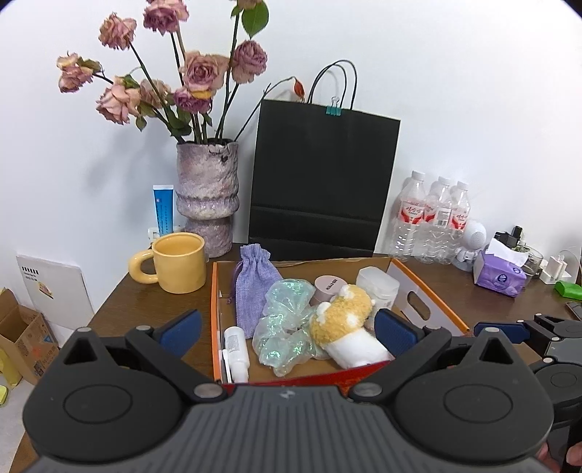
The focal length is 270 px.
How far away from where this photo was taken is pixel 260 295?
15.51 inches

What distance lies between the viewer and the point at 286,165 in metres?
0.47

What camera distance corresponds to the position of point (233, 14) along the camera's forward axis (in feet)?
0.86

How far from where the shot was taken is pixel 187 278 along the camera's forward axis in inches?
17.13

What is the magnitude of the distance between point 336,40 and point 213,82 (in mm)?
320

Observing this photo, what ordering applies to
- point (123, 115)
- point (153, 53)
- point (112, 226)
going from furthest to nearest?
1. point (112, 226)
2. point (153, 53)
3. point (123, 115)

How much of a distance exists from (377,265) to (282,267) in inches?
7.23

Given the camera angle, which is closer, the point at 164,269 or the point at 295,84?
the point at 164,269

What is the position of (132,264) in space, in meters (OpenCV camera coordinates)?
(-0.267, 0.034, 0.409)

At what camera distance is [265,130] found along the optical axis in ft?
1.47

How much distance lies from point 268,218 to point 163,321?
0.869ft

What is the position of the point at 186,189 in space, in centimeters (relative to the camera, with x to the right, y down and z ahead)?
(-19.5, -10.6, 48.5)

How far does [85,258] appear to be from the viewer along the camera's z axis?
691 millimetres

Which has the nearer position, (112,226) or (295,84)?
(295,84)

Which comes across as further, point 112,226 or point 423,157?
point 112,226

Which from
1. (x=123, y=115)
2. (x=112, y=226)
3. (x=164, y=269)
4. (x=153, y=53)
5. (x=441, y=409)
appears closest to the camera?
(x=441, y=409)

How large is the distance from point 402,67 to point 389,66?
0.04m

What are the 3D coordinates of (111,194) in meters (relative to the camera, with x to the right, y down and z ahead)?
(-0.474, -0.134, 0.609)

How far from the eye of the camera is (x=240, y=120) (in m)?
0.54

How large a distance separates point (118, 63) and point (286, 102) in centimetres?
46.4

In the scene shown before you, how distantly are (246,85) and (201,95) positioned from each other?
0.698 ft

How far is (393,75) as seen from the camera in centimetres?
49.6

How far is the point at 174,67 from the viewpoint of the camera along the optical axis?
482 millimetres
